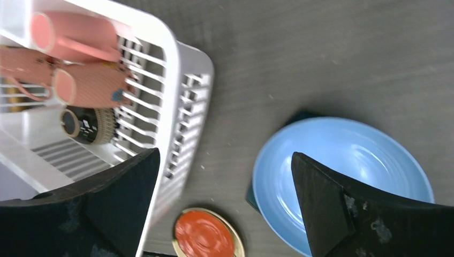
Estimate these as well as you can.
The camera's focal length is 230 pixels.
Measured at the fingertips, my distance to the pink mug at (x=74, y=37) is 345 millimeters.
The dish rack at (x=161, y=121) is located 121 millimeters from the end effector's fingertips.
